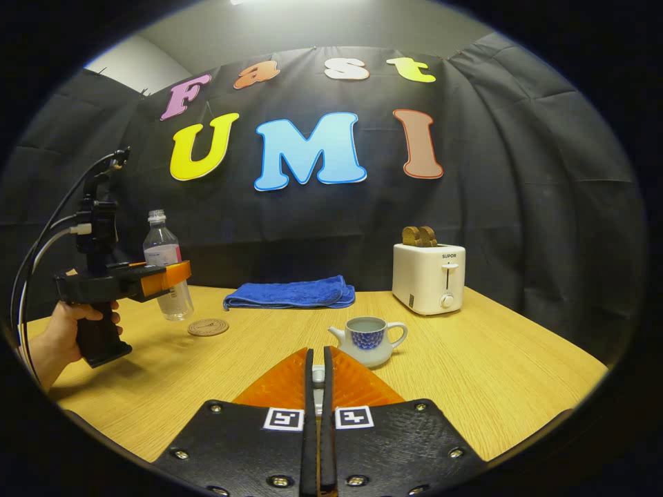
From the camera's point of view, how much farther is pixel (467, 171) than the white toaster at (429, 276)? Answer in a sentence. The offset in depth of pixel (467, 171) relative to the white toaster at (429, 276) is 203 mm.
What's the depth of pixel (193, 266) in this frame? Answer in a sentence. The estimated depth of pixel (193, 266) from the camera is 687 mm.
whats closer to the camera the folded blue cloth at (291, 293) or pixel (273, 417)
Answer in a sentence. Between the folded blue cloth at (291, 293) and pixel (273, 417), the lens is nearest to pixel (273, 417).
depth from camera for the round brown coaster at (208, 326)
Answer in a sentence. The camera depth at the round brown coaster at (208, 326) is 398 mm.
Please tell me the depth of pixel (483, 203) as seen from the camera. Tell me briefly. Pixel (483, 203) lies at roughly 596 mm from the camera.
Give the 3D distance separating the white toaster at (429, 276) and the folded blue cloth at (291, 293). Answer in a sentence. Between the white toaster at (429, 276) and the folded blue cloth at (291, 293), the distance is 349 mm.
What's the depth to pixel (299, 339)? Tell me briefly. The image puts pixel (299, 339) at a depth of 371 mm.
